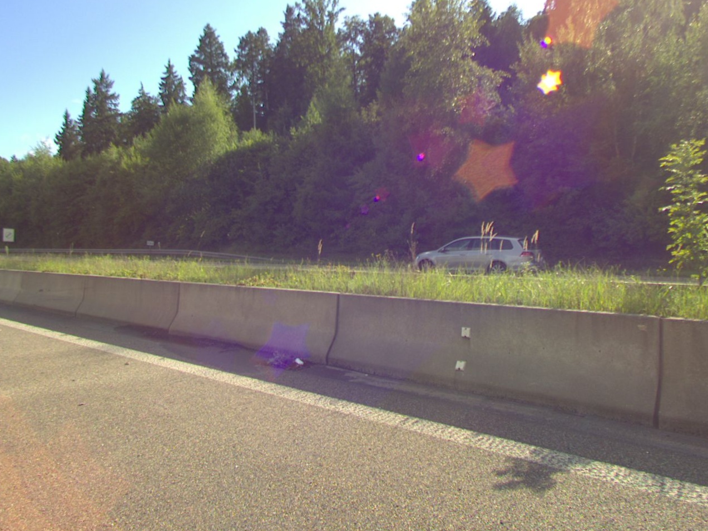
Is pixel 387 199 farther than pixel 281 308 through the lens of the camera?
Yes

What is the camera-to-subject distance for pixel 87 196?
201 feet

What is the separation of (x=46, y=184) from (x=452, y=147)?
176 feet

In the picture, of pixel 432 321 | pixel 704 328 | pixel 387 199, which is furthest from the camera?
pixel 387 199

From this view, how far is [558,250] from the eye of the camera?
17236 millimetres

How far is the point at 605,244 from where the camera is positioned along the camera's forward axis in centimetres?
2481

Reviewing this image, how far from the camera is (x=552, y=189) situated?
2647 cm

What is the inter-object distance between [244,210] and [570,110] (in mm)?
25947

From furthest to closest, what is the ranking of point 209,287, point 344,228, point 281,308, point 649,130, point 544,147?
1. point 344,228
2. point 544,147
3. point 649,130
4. point 209,287
5. point 281,308

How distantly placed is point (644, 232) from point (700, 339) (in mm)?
21339

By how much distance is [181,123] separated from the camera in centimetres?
4542

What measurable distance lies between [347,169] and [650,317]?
32243 millimetres

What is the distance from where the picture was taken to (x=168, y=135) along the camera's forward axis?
4405 centimetres

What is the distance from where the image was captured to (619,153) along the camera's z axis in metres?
25.9

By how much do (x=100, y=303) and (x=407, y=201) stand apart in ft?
78.8

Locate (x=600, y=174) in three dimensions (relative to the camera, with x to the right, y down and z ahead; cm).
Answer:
(1234, -445, 2853)

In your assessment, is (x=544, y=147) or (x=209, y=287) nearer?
(x=209, y=287)

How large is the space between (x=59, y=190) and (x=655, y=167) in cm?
5822

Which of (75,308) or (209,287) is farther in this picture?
(75,308)

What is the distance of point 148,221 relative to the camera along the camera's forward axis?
5480cm

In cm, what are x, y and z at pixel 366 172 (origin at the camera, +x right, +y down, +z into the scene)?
(77, -558, 3412)

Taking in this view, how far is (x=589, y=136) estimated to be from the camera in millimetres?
26465

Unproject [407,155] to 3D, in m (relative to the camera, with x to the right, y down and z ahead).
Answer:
(2.96, -5.97, 31.01)
